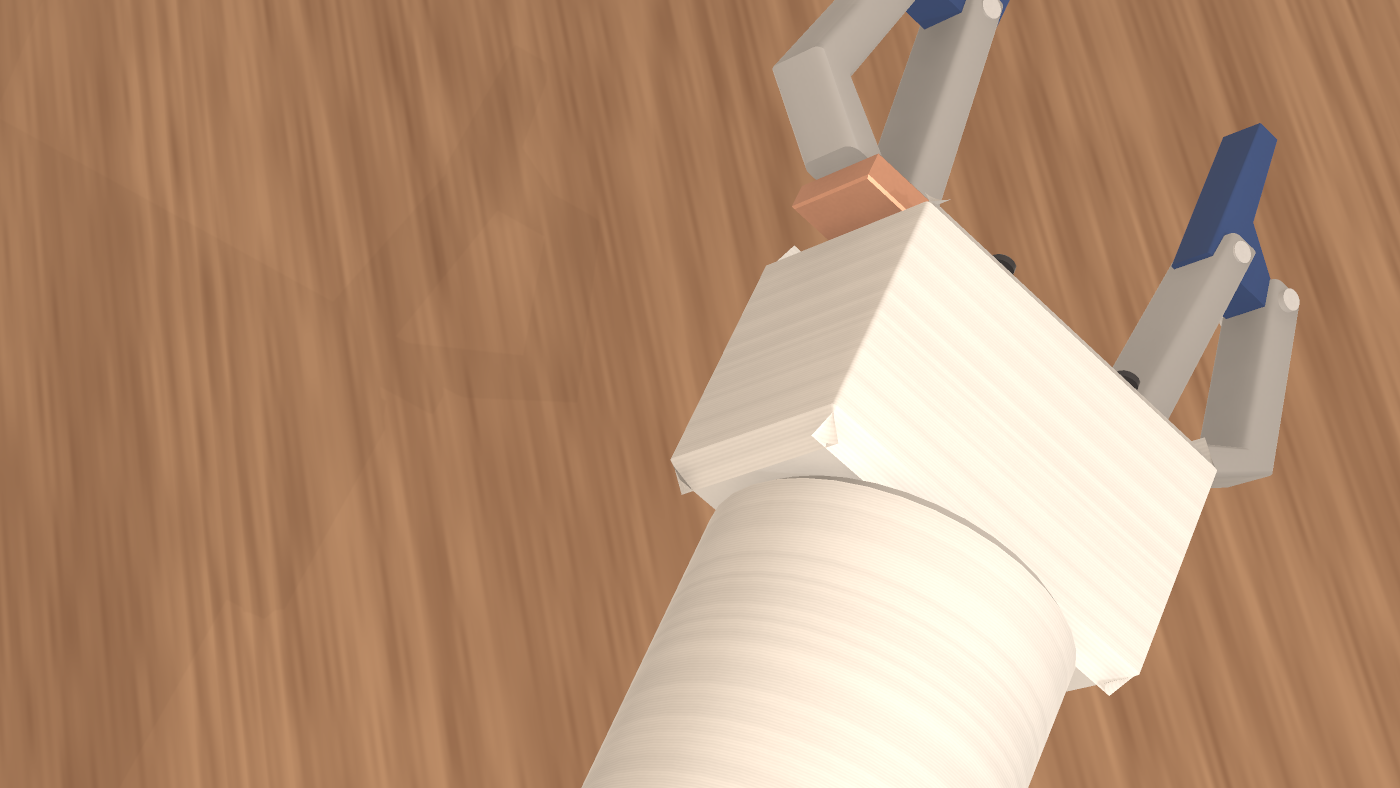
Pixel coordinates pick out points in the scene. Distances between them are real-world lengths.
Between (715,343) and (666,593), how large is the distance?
0.253ft

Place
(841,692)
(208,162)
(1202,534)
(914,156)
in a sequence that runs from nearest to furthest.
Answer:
(841,692) → (914,156) → (1202,534) → (208,162)

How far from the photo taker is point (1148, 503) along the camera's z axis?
1.940 ft

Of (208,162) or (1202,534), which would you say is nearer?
(1202,534)

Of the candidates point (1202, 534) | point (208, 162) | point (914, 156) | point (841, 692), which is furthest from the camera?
point (208, 162)

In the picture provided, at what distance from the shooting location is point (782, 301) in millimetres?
593

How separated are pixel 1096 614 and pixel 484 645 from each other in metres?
0.271

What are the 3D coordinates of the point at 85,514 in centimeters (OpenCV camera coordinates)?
(-15.5, 3.0, 83.8)

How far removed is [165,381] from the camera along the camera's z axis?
861mm

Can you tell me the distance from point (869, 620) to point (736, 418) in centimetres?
5.4

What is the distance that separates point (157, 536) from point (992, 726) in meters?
0.347

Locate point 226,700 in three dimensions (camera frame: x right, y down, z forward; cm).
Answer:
(-11.6, 7.5, 80.9)

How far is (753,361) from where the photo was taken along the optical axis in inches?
23.05

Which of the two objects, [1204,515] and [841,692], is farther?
[1204,515]

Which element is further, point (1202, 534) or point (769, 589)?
point (1202, 534)

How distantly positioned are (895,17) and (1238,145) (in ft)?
0.313

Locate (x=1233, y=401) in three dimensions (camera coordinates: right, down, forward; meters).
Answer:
(0.104, 0.001, 0.643)

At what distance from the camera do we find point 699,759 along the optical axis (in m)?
0.526

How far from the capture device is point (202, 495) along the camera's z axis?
2.761 feet

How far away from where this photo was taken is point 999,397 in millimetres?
574

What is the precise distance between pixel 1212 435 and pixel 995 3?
3.79 inches

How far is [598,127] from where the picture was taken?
909mm

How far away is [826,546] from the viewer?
1.792 feet
